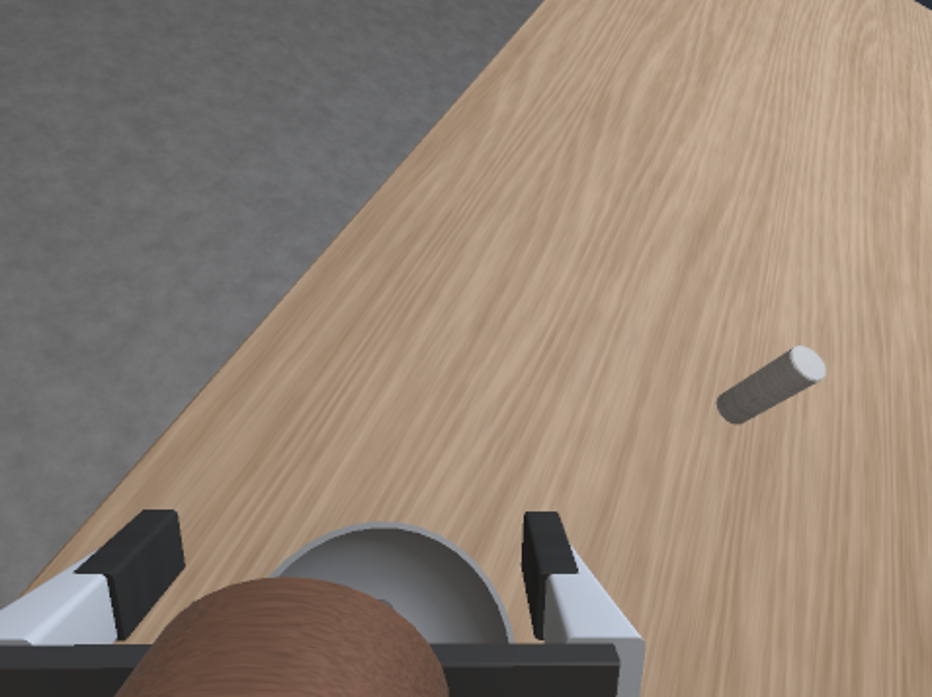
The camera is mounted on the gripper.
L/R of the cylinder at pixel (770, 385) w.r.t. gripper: right
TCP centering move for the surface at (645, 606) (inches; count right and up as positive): 5.6, -4.9
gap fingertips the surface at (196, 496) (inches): 6.3
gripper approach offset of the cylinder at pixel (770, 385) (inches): 7.5
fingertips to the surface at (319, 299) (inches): 8.9
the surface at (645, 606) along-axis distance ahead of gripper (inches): 4.7
